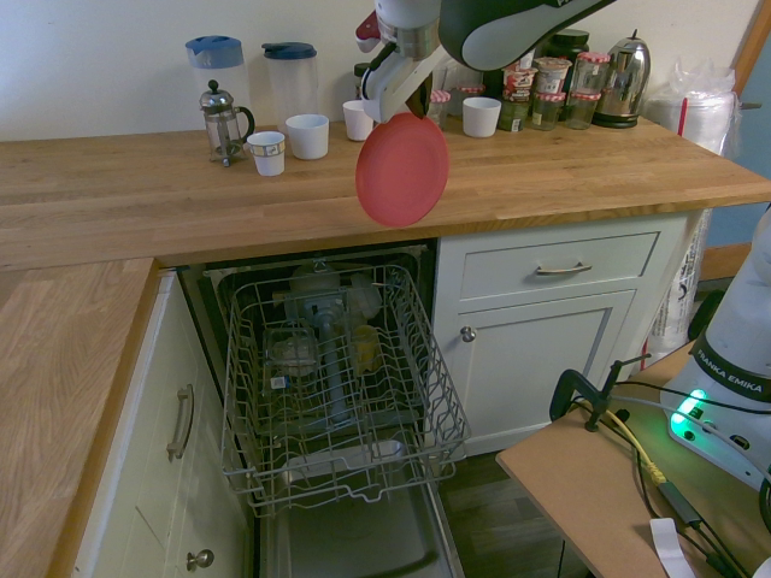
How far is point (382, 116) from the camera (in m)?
0.651
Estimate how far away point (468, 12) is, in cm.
44.9
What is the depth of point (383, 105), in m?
0.635
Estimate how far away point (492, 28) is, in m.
0.451
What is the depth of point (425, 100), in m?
0.738
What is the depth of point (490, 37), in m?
0.459
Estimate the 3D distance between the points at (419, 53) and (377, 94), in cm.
7.2
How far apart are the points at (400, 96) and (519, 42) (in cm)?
22.1
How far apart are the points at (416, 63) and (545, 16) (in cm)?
22.6
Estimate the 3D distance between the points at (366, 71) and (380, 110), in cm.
5.9
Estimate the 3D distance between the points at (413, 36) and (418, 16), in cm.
2.7
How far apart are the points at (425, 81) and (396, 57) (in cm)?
10.3
